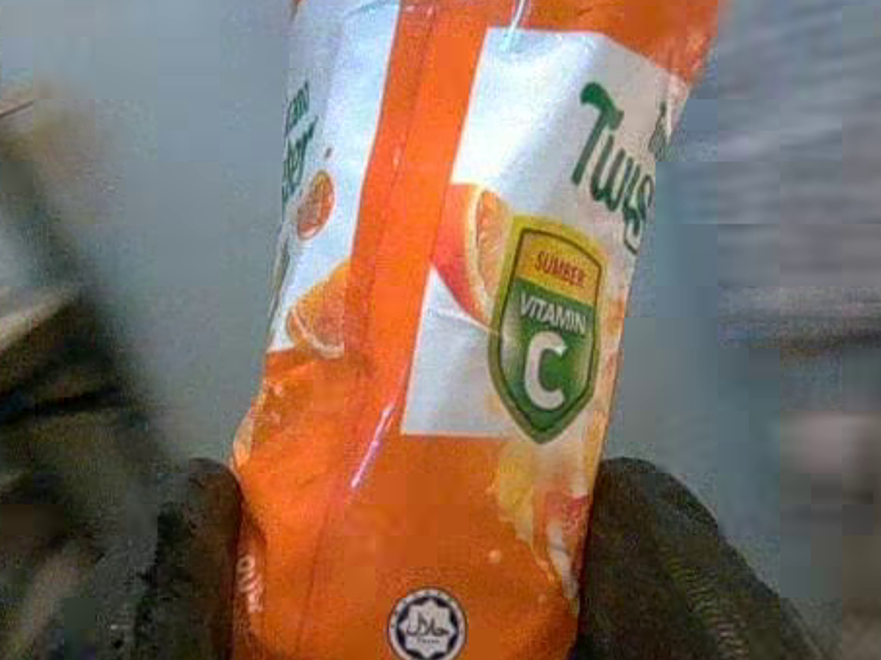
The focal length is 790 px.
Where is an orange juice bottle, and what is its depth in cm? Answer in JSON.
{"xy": [452, 347], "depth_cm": 7.7}
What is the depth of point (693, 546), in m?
0.07
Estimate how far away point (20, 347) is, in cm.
86.2
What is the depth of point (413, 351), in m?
0.08
